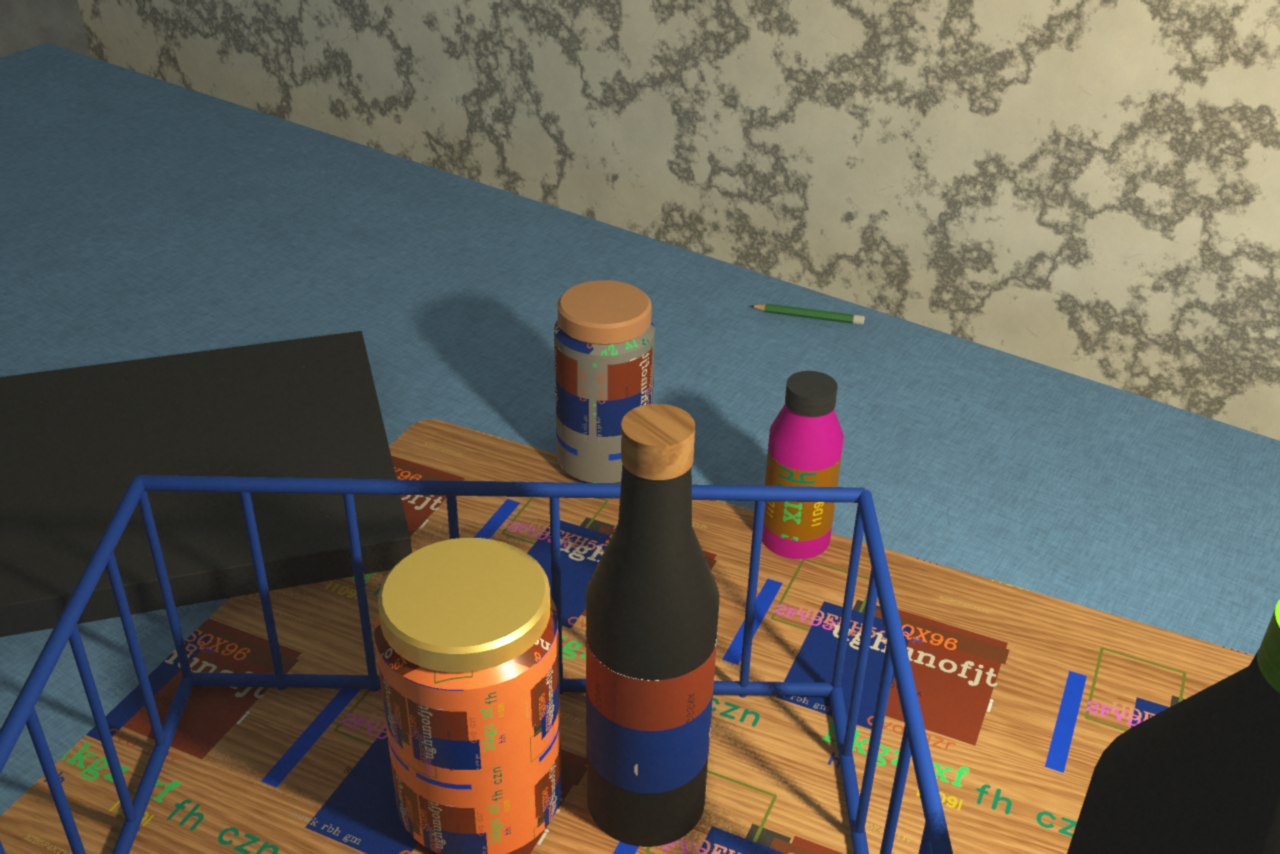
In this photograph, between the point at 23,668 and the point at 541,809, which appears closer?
the point at 541,809

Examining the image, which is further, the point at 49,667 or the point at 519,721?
the point at 519,721

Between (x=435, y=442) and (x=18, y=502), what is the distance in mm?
265

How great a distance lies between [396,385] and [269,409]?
0.10 metres

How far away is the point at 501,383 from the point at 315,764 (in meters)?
0.37

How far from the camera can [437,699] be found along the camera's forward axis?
56.9 centimetres

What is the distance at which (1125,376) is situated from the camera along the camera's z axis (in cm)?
104.9

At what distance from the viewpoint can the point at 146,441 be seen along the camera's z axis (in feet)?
2.86

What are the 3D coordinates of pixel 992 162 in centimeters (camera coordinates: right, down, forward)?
(27.4, -20.6, 102.7)

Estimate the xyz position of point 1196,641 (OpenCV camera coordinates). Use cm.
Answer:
(32.5, 12.5, 77.0)

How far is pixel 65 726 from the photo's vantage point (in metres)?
0.70

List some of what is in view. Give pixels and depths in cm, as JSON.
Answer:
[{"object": "jar", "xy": [471, 695], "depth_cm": 56.7}]

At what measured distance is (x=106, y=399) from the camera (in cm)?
91.1

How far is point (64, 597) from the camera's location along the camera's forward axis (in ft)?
2.46

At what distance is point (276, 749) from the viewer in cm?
69.0

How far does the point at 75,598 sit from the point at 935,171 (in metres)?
0.74

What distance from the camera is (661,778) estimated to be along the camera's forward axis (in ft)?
2.02

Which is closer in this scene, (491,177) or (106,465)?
(106,465)
